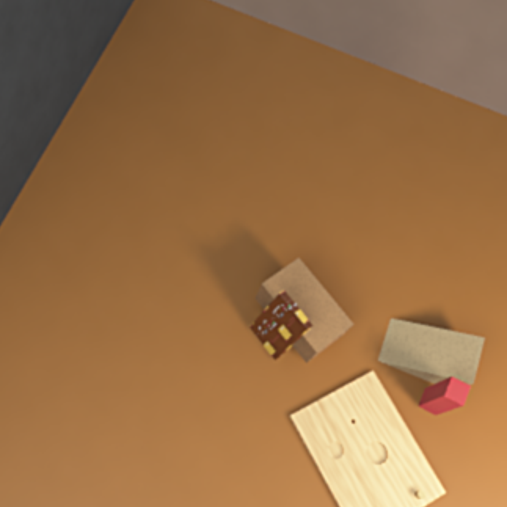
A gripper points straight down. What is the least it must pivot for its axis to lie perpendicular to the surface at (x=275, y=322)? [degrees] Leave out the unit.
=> 69
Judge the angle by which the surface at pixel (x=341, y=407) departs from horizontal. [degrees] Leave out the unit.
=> 0
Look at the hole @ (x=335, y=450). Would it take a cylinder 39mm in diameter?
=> No
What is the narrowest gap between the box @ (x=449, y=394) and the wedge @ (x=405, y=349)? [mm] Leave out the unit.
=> 13
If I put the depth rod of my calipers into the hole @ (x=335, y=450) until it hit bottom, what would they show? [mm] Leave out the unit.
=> 4
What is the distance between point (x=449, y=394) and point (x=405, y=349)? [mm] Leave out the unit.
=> 120
